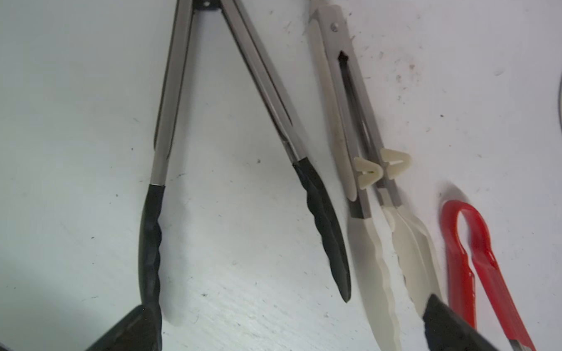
(1) Distance of the surface at column 504, row 260 relative to the surface at column 216, row 334? Answer in a sentence.
Solution: The estimated distance from the surface at column 504, row 260 to the surface at column 216, row 334 is 236 mm.
(2) Judge whether the surface at column 180, row 294 lies more than 400 mm away from the camera. Answer yes or no.
Solution: No
(3) From the camera, how far is the surface at column 217, row 196? Answer in a sentence.
Solution: From the viewpoint of this photo, the surface at column 217, row 196 is 192 mm away.
(4) Give me the range from the camera to the surface at column 172, row 42. Answer in a sentence.
Solution: Measured from the camera, the surface at column 172, row 42 is 168 mm away.
(5) between the surface at column 504, row 260 and the surface at column 216, row 334 which is further from camera
Answer in a sentence.
Solution: Of the surface at column 504, row 260 and the surface at column 216, row 334, the one farther from the camera is the surface at column 504, row 260.
(6) Find the distance between the surface at column 405, row 297 and the camera. Answer in a sentence.
Solution: The surface at column 405, row 297 lies at roughly 220 mm from the camera.
(7) What depth would a depth sensor at the camera report for the surface at column 221, row 279? Answer in a sentence.
Solution: By my estimate, the surface at column 221, row 279 is 195 mm from the camera.
